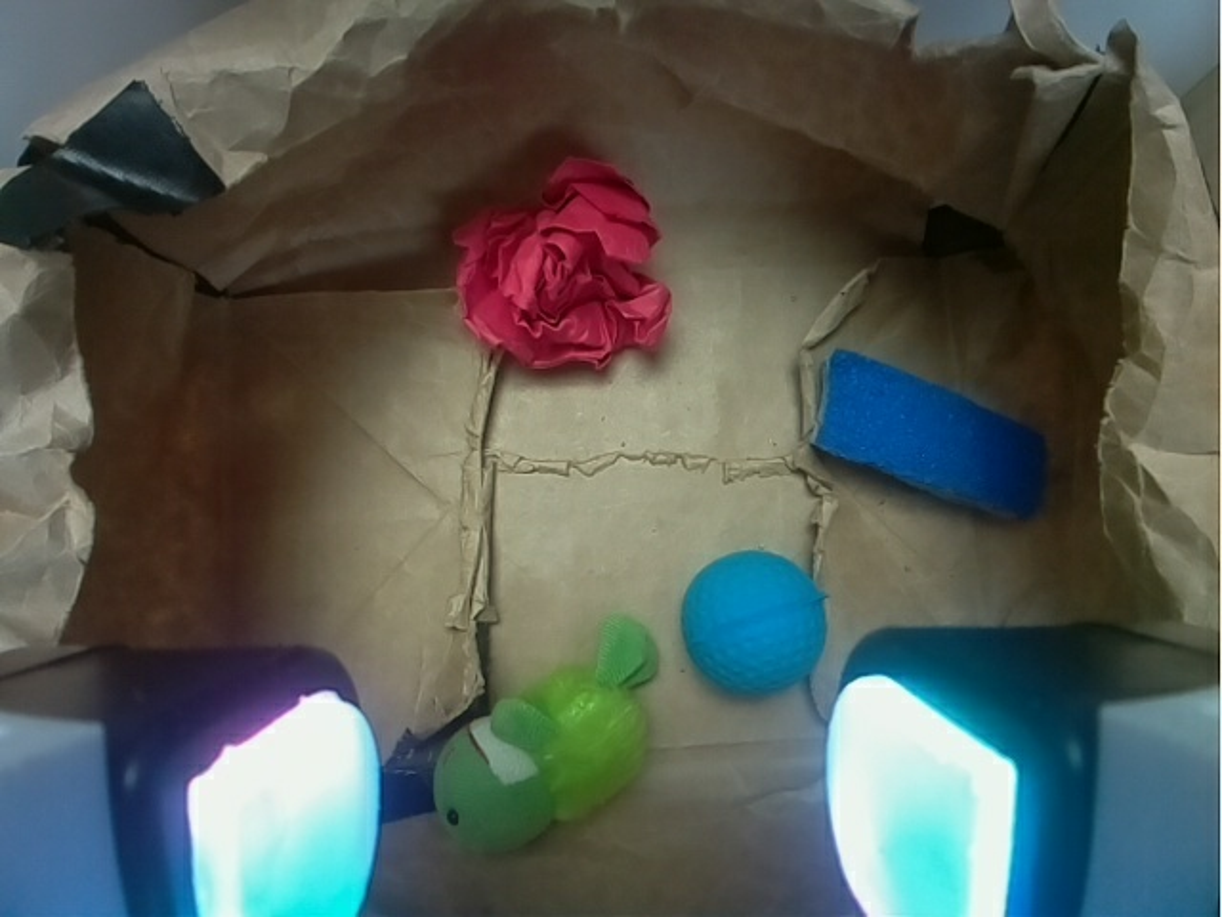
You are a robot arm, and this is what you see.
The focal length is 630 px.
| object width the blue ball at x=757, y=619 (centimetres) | 3.9 |
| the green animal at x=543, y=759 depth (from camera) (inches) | 6.3 |
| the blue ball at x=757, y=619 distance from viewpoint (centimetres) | 16.5 |
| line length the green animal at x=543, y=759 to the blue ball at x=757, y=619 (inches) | 2.6 |
